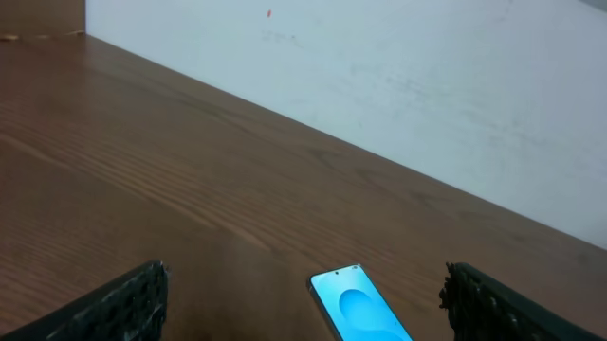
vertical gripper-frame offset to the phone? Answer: Should be 0.171 m down.
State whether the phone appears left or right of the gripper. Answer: Hmm, right.
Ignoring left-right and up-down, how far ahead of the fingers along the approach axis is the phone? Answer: Still 0.120 m.
